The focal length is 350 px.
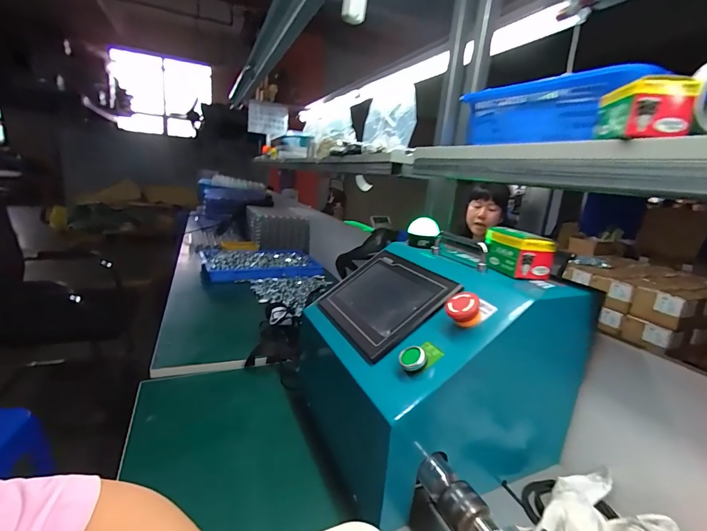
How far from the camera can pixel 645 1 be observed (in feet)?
2.279

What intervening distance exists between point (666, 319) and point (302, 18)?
1.992m

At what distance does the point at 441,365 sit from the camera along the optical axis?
0.370 meters

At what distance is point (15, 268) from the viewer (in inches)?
54.92

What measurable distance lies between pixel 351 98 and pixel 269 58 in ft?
2.162

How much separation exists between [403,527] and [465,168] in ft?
1.606

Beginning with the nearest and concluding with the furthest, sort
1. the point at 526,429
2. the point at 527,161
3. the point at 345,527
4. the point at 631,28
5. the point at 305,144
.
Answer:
the point at 345,527
the point at 527,161
the point at 526,429
the point at 631,28
the point at 305,144

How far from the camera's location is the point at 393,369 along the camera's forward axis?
15.50 inches

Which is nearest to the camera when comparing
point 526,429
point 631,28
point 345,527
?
point 345,527

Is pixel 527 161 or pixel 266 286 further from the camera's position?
pixel 266 286

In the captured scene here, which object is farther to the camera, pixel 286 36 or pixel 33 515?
pixel 286 36

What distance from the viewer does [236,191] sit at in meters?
2.502

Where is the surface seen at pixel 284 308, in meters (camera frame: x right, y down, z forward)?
(-0.163, 0.102, 0.823)

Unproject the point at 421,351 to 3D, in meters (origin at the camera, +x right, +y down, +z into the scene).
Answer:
(0.072, 0.092, 0.373)

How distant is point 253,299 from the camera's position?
1094 millimetres

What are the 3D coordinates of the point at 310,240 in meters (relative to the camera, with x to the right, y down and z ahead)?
(-0.214, -0.123, 1.725)

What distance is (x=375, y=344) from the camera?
0.430 meters

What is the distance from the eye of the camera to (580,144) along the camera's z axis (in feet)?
1.261

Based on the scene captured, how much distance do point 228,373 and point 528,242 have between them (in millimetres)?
585

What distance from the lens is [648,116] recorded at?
0.326 meters

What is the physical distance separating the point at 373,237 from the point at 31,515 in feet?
2.572

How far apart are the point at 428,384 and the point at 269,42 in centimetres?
131.0

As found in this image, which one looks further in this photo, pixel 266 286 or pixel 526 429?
pixel 266 286
